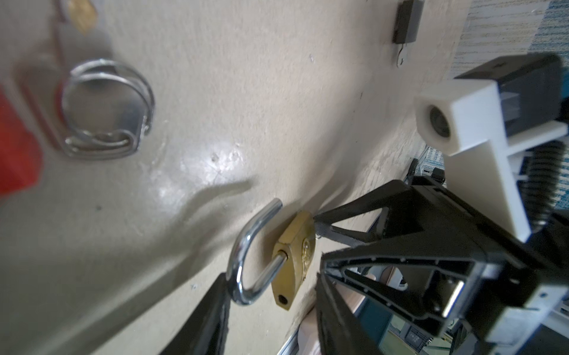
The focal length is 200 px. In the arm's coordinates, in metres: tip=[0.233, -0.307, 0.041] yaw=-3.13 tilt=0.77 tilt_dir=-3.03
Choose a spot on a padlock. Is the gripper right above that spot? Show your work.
Padlock: pixel (296, 260)
Spot straight below the gripper: (234, 251)
Gap right in the image ≈ 0.034 m
Gap up in the image ≈ -0.017 m
Image right, in the arm's axes = (cos(yaw), sin(yaw)) = (cos(-3.13), sin(-3.13)) = (-1.000, -0.012)
Image up, in the arm's axes = (-sin(yaw), cos(yaw)) = (0.012, -1.000)
Move = gap right × image right + gap up × image up = 0.034 × (-1.000, -0.012) + (-0.017) × (0.012, -1.000) = (-0.034, 0.017) m
New position = tip + move = (0.233, -0.307) + (-0.034, 0.017) = (0.199, -0.290) m
Distance to move = √((-0.034)² + 0.017²) = 0.038 m
Lined up (within 0.02 m)? 0.038 ≥ 0.02, so no
